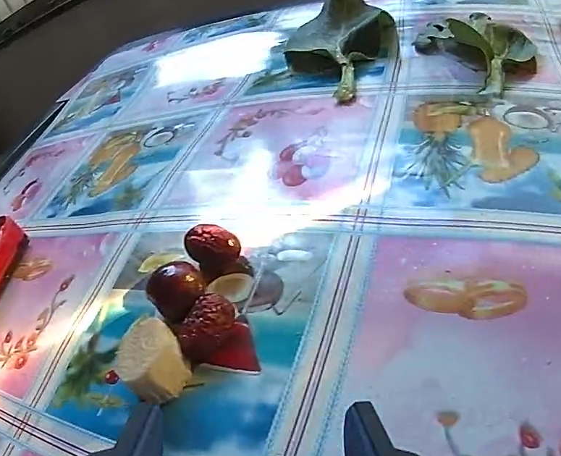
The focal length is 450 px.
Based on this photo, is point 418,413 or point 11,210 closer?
point 418,413

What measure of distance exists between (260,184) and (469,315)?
14.7 cm

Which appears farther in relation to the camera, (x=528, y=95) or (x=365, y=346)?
(x=528, y=95)

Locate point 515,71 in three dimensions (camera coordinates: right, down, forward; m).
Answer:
(0.181, -0.127, 0.296)

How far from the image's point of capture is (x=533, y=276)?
0.551ft

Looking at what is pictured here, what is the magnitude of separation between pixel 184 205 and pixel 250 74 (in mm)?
193

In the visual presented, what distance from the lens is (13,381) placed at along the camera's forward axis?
0.684 ft

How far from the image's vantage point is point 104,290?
240mm

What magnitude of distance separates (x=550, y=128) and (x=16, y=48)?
70.70 inches

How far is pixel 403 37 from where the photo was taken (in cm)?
37.4

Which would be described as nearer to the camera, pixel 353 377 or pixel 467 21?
pixel 353 377

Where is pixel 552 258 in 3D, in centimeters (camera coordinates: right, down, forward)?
(12.1, 0.8, 17.2)

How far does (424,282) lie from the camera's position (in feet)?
0.600

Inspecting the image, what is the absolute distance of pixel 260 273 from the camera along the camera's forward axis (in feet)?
0.699

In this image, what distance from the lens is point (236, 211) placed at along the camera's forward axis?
0.830 ft

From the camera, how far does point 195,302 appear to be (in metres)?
0.195

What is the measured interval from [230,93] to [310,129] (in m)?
0.126
